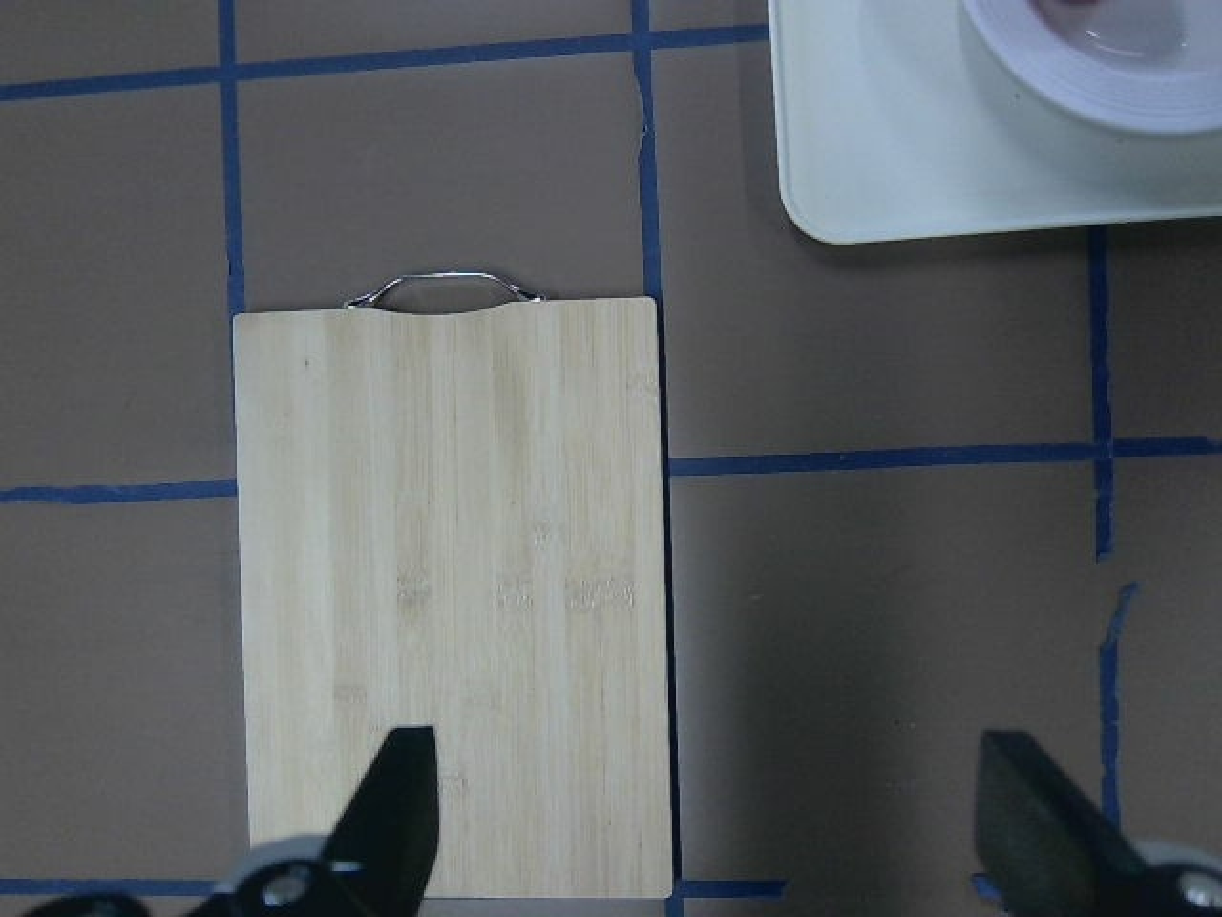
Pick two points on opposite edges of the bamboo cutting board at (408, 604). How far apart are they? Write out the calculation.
Real span ≈ 24.6 cm
Edge pixels: (243, 609), (663, 597)
Span in pixels = √((663 - 243)² + (609 - 597)²) = 420 px
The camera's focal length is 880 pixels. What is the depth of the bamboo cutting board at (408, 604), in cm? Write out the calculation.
Depth = focal length · real span / span in pixels = 880 · 24.6 / 420 = 51.5 cm
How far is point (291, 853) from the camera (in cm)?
48.5
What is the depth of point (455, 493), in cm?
50.5
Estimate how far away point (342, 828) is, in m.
0.12
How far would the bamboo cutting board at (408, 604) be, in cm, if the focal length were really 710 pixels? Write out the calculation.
Depth = focal length · real span / span in pixels = 710 · 24.6 / 420 = 41.6 cm
